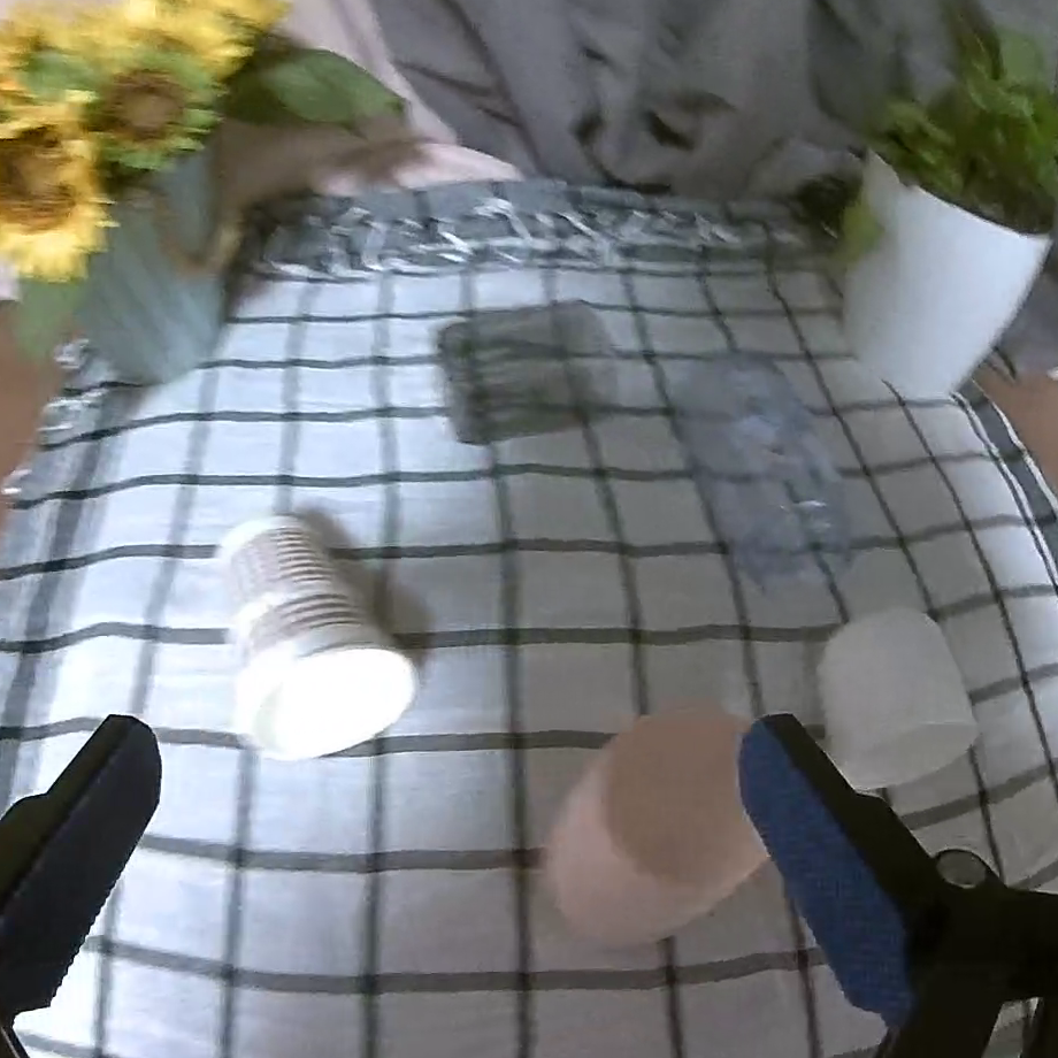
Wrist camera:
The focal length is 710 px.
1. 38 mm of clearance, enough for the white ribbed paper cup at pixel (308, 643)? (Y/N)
N
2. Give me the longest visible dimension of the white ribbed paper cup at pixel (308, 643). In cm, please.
about 10.6 cm
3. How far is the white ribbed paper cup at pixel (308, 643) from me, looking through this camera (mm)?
about 256 mm
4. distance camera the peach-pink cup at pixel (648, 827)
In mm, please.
about 174 mm
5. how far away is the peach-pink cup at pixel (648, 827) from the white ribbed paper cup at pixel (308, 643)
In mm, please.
about 139 mm
